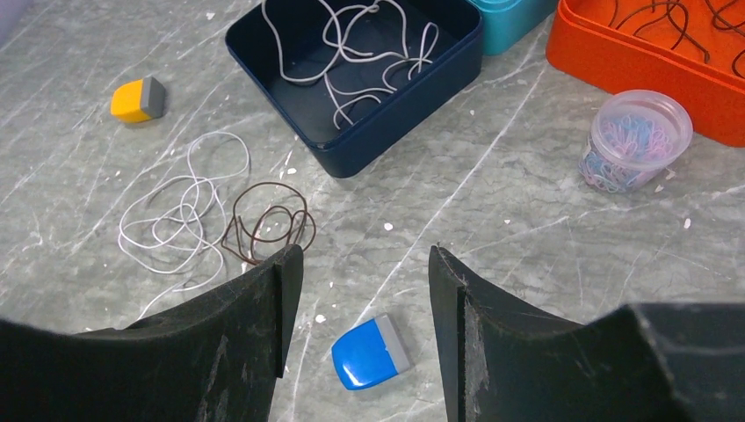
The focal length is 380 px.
1. Which item is farther from the fingertips of the robot's gripper, the small blue block @ (368, 353) or the orange tray @ (622, 61)?
The orange tray
2. relative to the navy tray @ (345, 149), is the orange tray @ (622, 61) left or right in the picture?
Right
3. Which vertical direction in the frame gets the small blue block @ (368, 353) over to the navy tray @ (345, 149)?
Up
